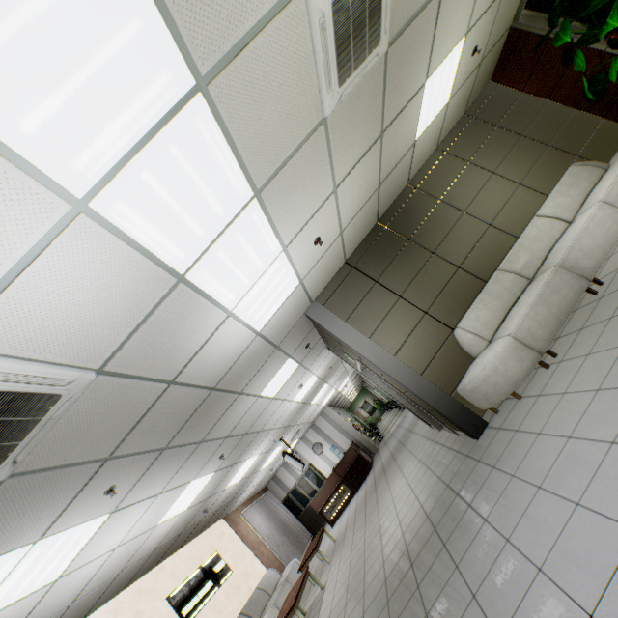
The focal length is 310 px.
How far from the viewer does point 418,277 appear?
539 cm

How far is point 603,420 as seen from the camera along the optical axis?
2396 mm

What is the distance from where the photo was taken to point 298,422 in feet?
40.2

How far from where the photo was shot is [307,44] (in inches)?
90.4

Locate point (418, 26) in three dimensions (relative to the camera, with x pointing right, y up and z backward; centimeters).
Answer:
(116, 300, -328)

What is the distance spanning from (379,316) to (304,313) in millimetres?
1318

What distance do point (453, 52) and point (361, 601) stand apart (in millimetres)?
7869

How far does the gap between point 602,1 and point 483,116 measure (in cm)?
223

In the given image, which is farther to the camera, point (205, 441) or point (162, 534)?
point (162, 534)

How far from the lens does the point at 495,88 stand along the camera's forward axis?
6.36 m

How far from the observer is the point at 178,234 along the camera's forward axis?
2.35 m

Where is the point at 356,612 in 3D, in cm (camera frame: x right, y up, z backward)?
(67, -425, -433)

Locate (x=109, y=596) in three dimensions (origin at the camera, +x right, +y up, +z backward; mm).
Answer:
(-3867, -5571, -5992)

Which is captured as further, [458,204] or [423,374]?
[458,204]

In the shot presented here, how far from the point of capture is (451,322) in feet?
16.6

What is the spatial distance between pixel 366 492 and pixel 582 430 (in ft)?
29.7

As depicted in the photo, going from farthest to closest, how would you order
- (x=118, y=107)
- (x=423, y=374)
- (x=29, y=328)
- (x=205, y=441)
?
(x=205, y=441) > (x=423, y=374) > (x=29, y=328) > (x=118, y=107)

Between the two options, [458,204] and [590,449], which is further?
[458,204]

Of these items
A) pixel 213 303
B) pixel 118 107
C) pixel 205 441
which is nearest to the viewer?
pixel 118 107

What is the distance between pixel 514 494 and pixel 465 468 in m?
1.45

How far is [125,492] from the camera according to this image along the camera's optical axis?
13.3 ft

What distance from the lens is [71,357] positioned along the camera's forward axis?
2.23m

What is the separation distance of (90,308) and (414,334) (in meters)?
4.43
